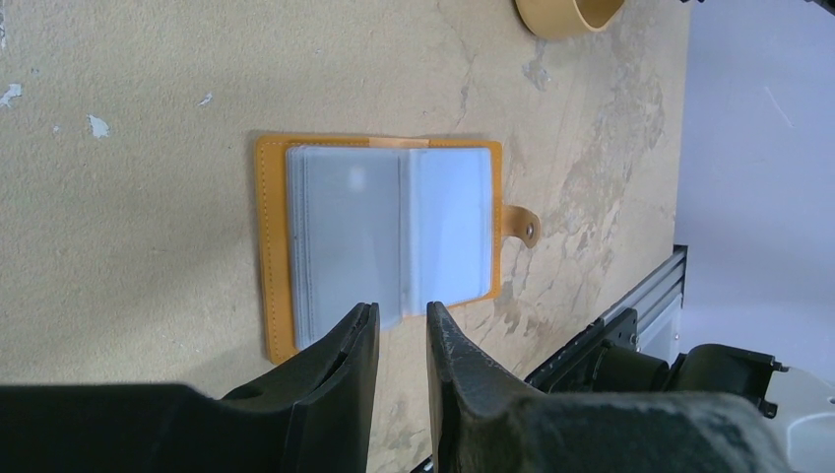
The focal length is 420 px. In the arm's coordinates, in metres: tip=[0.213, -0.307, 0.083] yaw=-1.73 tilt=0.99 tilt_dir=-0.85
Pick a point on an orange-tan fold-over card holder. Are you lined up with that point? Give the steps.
Orange-tan fold-over card holder: at (514, 222)
Spot straight below the gripper: (310, 282)
Gap right in the image ≈ 0.145 m
Gap up in the image ≈ 0.019 m
Image right, in the arm's axes = (cos(yaw), sin(yaw)) = (cos(-1.73), sin(-1.73)) = (-0.159, -0.987)
Image up, in the arm's axes = (-sin(yaw), cos(yaw)) = (0.987, -0.159)
Move = gap right × image right + gap up × image up = 0.145 × (-0.159, -0.987) + 0.019 × (0.987, -0.159) = (-0.004, -0.146) m
Target = tip + move = (0.213, -0.307) + (-0.004, -0.146) = (0.209, -0.453) m
Length of the move = √((-0.004)² + (-0.146)²) = 0.146 m
Lined up (within 0.02 m)? 0.146 ≥ 0.02, so no
